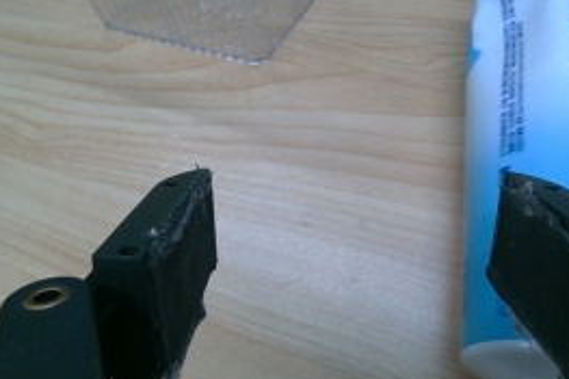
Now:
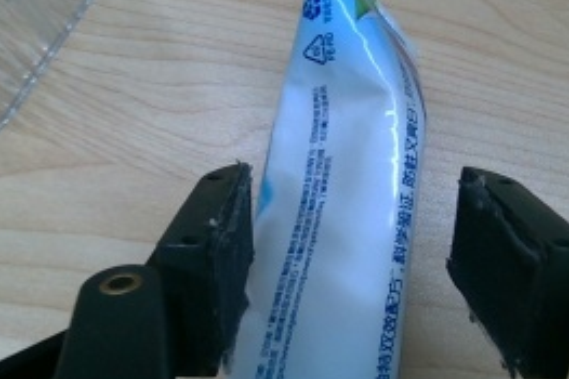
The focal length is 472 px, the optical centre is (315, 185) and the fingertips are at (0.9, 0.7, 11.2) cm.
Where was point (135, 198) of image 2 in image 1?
[364, 92]
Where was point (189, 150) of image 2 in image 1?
[398, 67]
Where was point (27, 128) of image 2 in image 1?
[284, 60]
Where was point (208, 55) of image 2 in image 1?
[401, 22]
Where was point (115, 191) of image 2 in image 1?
[351, 89]
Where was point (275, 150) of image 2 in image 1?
[476, 35]
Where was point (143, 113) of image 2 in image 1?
[363, 50]
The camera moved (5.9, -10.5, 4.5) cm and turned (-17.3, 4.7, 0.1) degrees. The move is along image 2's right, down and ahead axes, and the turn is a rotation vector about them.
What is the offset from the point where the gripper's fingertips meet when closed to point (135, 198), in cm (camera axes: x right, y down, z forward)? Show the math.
In image 1: (364, 92)
Lens distortion: small
With the camera's turn undone = (364, 92) rotated by (17.3, -4.7, -0.1) degrees = (328, -70)
Disparity in y = -70 - 198 = -268 px
Pixels from centre = -70 - 185 = -255 px
Depth = (focal length * move down - pixels from centre * move ahead) / disparity = (472 * (-10.5) - (-255) * 4.5) / (-268) = (-4956 - (-1147.5)) / (-268) = -3808.5 / (-268) = 14.2 cm
Right of the camera = (x - centre x) * depth / focal length = (135 - 315) * 14.2 / 472 = -5.4 cm
Down from the camera = (y - centre y) * depth / focal length = (198 - 185) * 14.2 / 472 = 0.4 cm
From the fingertips = (right, down, depth) - fingertips = (-5.4, 0.4, 14.2) - (0.9, 0.7, 11.2) = (-6.3, -0.3, 3.0) cm
Between the fingers? no
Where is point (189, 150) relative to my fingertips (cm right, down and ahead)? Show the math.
In image 1: (398, 67)
Lens distortion: small
With the camera's turn undone = (398, 67) rotated by (17.3, -4.7, -0.1) degrees = (366, -100)
Disparity in y = -100 - 150 = -250 px
Pixels from centre = -100 - 185 = -285 px
Depth = (focal length * move down - pixels from centre * move ahead) / disparity = (472 * (-10.5) - (-285) * 4.5) / (-250) = (-4956 - (-1282.5)) / (-250) = -3673.5 / (-250) = 14.7 cm
Right of the camera = (x - centre x) * depth / focal length = (189 - 315) * 14.7 / 472 = -3.9 cm
Down from the camera = (y - centre y) * depth / focal length = (150 - 185) * 14.7 / 472 = -1.1 cm
From the fingertips = (right, down, depth) - fingertips = (-3.9, -1.1, 14.7) - (0.9, 0.7, 11.2) = (-4.8, -1.8, 3.5) cm
Between the fingers? no
